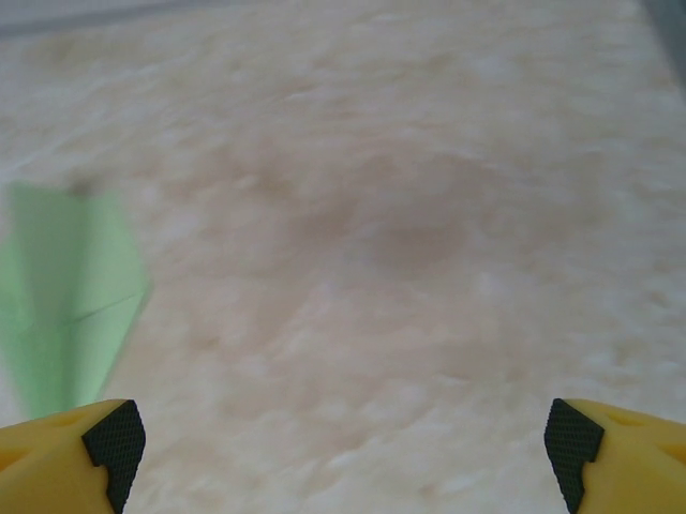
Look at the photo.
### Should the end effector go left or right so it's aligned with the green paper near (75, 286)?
left

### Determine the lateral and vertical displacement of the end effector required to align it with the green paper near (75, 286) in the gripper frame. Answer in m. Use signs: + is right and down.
-0.205, 0.084

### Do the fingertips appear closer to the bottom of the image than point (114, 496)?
no

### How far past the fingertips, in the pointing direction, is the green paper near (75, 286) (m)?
0.212

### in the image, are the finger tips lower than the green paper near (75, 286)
yes

